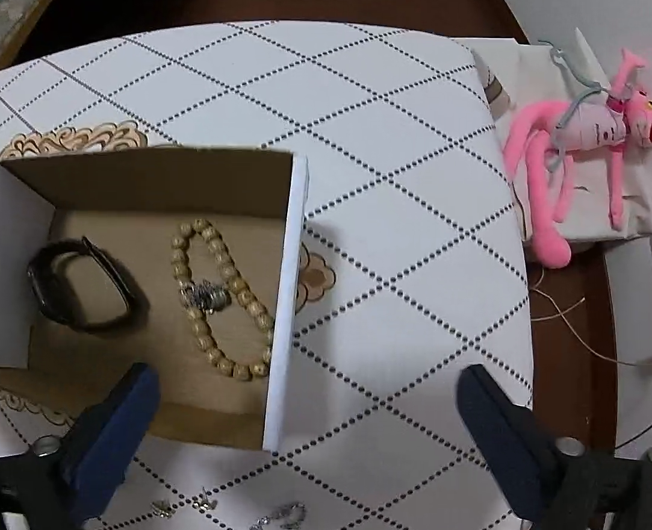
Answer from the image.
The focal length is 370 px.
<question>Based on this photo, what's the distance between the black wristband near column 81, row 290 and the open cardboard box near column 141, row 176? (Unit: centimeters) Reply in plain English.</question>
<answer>The segment joining the black wristband near column 81, row 290 and the open cardboard box near column 141, row 176 has a length of 9 cm.</answer>
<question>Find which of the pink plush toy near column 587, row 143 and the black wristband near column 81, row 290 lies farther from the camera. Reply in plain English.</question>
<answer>Given the pink plush toy near column 587, row 143 and the black wristband near column 81, row 290, the farther one from the lens is the pink plush toy.</answer>
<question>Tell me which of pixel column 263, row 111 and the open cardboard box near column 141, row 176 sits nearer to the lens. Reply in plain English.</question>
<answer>In this photo, of pixel column 263, row 111 and the open cardboard box near column 141, row 176, the one closer to the camera is the open cardboard box near column 141, row 176.</answer>
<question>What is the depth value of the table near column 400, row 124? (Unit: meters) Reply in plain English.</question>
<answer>The range from the camera to the table near column 400, row 124 is 0.24 m.</answer>
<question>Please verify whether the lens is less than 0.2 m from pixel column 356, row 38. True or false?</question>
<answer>false</answer>
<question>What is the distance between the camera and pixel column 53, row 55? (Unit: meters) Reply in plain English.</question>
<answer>Pixel column 53, row 55 appears at a camera distance of 0.24 m.</answer>
